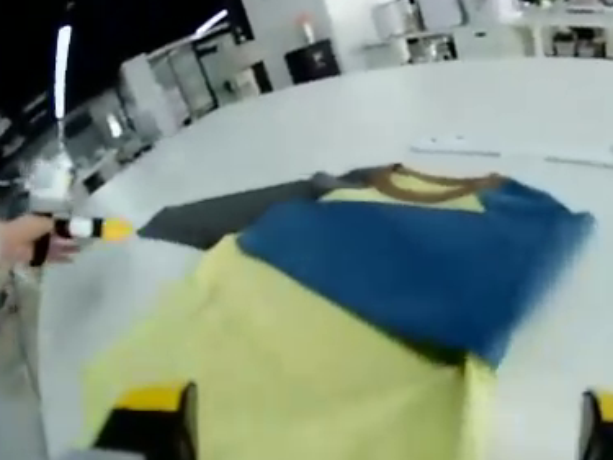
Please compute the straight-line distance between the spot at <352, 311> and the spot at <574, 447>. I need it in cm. Around 16.3 cm
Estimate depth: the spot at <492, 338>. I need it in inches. Around 6.1 in
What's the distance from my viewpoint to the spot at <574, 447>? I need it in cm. Around 9.7 cm
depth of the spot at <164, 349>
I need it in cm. Around 28.2 cm
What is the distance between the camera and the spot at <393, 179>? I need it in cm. Around 35.7 cm
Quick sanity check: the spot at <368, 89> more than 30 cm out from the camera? Yes
